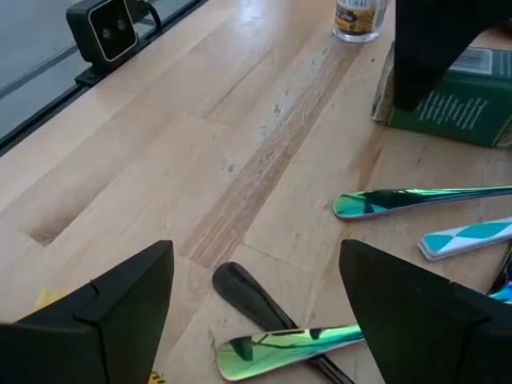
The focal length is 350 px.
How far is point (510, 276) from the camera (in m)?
0.144
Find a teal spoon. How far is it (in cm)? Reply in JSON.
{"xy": [362, 204], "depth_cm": 18.5}
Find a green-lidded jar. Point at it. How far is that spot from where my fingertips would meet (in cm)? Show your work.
Where the fingertips would meet: pixel (256, 252), depth ≈ 10.9 cm
Green-lidded jar: pixel (492, 107), depth ≈ 19.4 cm
Forward = object depth - fingertip depth = 19.4 - 10.9 = 8.5 cm
Right of the fingertips ≈ 14.4 cm
Down from the fingertips ≈ -6.8 cm
Total distance = √(forward² + right² + down²) = √(8.5² + 14.4² + (-6.8)²) = 18.1 cm
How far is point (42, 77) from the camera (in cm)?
180.3
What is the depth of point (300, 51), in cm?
30.0
